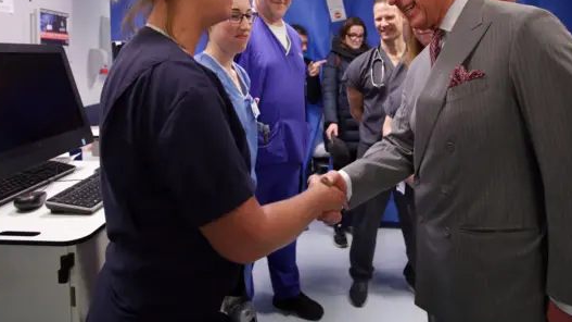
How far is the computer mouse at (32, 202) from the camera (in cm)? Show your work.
Edge pixels: (14, 205), (46, 195)
True size ~ 11.3 cm
Size in pixels = sqrt((46 - 14)**2 + (205 - 195)**2) = 34 px
Focal length ~ 460 px
Distance = focal length * true size / size in pixels = 460 * 11.3 / 34 = 152.9 cm
